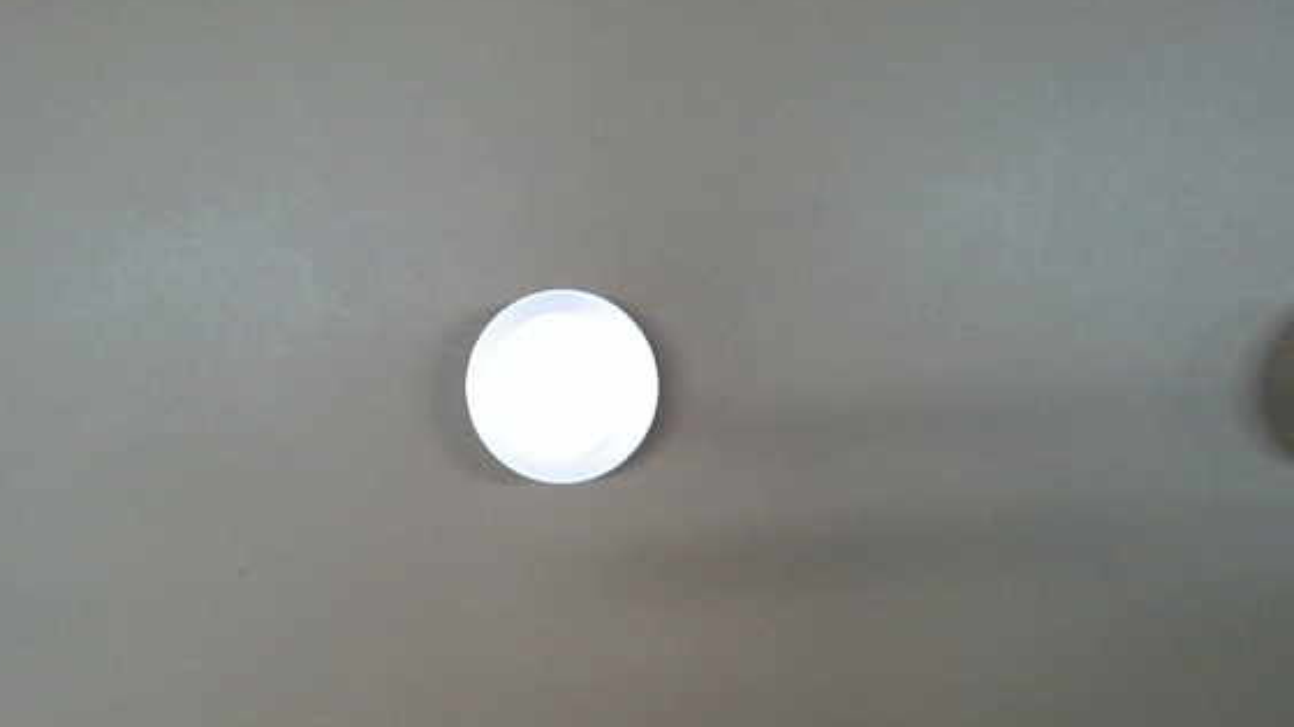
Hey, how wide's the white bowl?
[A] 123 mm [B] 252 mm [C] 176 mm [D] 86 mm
A
